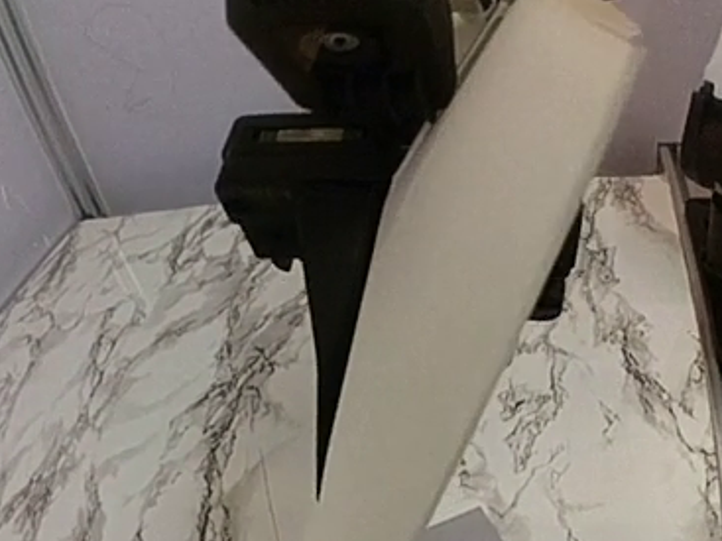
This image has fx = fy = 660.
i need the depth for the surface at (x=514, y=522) The depth is 0.345m.
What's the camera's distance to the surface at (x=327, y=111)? Around 0.147m.
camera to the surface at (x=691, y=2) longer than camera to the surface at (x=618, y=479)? yes
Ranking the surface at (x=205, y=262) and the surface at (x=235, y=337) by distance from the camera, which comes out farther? The surface at (x=205, y=262), by depth.
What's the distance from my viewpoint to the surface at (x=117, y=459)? The depth is 0.462m.
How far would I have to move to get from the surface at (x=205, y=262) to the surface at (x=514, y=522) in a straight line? I get 0.413m.
